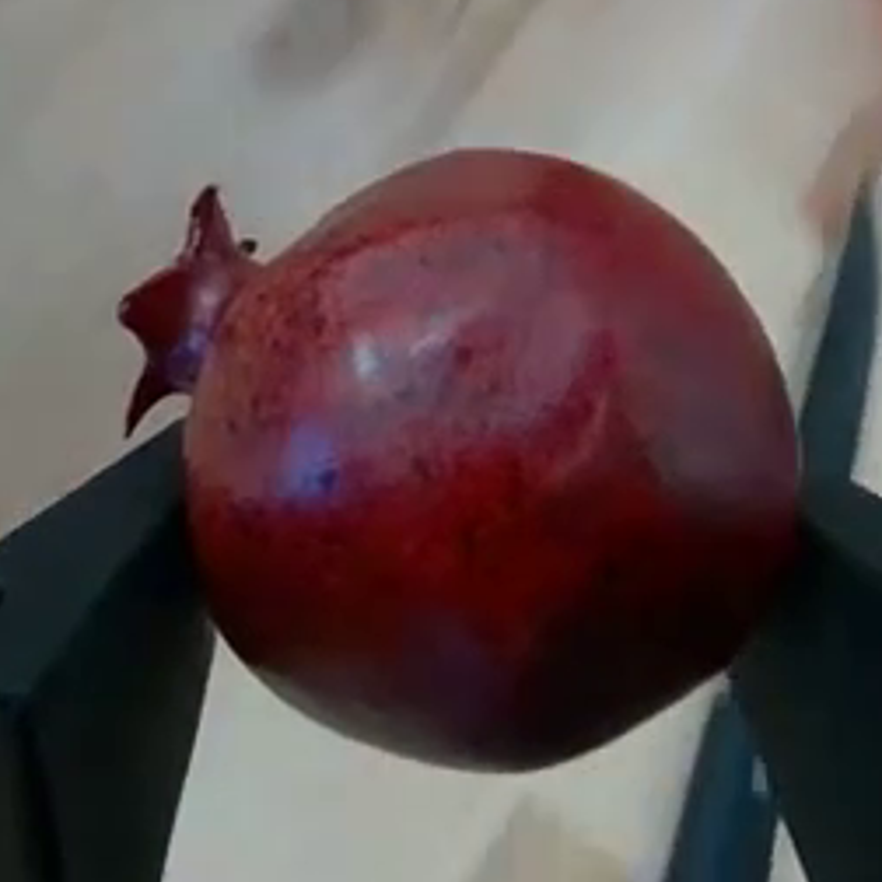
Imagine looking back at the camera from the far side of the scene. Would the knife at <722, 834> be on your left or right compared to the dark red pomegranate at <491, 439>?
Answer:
left
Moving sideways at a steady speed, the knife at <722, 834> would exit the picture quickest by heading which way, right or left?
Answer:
right
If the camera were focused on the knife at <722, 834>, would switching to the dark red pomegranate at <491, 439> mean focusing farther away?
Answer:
no
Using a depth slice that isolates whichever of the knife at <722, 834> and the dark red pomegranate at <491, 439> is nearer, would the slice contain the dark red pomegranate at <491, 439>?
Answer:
yes
